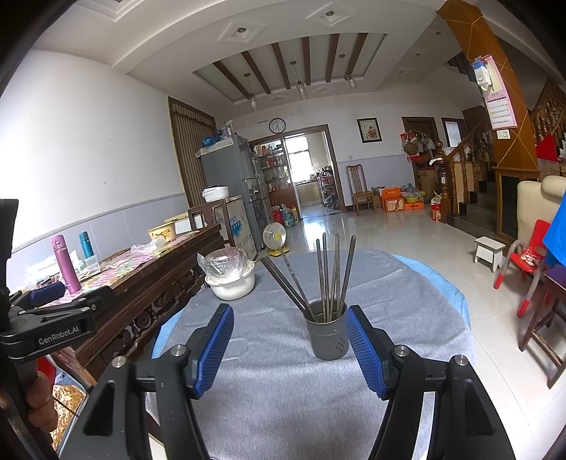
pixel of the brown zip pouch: Not in frame.
holder position in the image: <327, 334>
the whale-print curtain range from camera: Whale-print curtain not visible.
distance camera to the spot at <252, 255>: 279cm.
